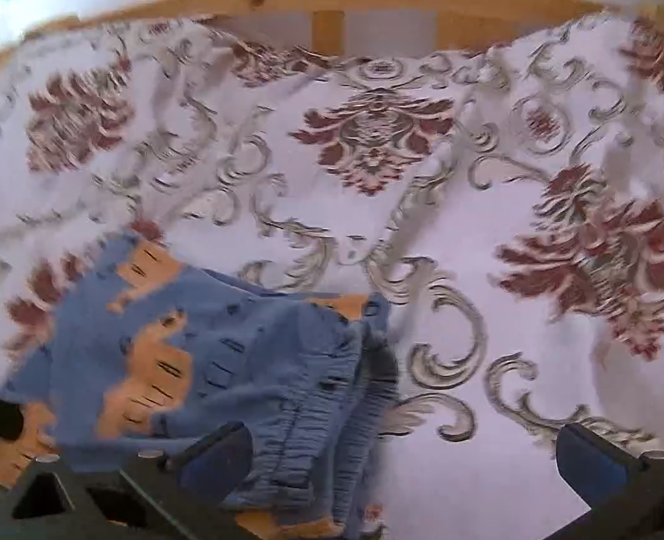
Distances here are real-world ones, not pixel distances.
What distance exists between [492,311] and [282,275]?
0.477 feet

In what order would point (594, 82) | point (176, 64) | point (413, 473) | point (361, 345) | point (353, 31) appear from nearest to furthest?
point (413, 473) < point (361, 345) < point (594, 82) < point (176, 64) < point (353, 31)

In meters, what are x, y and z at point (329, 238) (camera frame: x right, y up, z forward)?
(-0.002, 0.024, 0.366)

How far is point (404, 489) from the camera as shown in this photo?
0.19 metres

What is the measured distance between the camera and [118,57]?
22.50 inches

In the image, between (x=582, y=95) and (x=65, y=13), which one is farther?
(x=65, y=13)

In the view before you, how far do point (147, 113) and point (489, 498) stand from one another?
54.5 centimetres

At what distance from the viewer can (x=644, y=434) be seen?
7.21 inches

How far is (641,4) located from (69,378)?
90.4cm

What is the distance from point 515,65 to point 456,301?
1.213 ft

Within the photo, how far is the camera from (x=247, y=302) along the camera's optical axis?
26.0cm

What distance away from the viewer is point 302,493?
0.541ft

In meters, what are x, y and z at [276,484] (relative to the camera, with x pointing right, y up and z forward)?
(-0.023, -0.081, 0.167)

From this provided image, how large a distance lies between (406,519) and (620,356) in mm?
154

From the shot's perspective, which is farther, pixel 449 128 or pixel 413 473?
pixel 449 128

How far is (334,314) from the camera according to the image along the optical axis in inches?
9.34

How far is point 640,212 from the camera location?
12.12 inches

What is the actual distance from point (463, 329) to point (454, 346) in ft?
0.05

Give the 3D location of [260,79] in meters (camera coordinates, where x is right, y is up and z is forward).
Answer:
(-0.106, 0.264, 0.618)

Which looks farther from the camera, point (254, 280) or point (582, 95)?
point (582, 95)

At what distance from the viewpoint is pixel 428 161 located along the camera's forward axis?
15.90 inches

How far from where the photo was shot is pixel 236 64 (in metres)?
0.64

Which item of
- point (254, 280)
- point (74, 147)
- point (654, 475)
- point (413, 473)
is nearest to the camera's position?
point (654, 475)
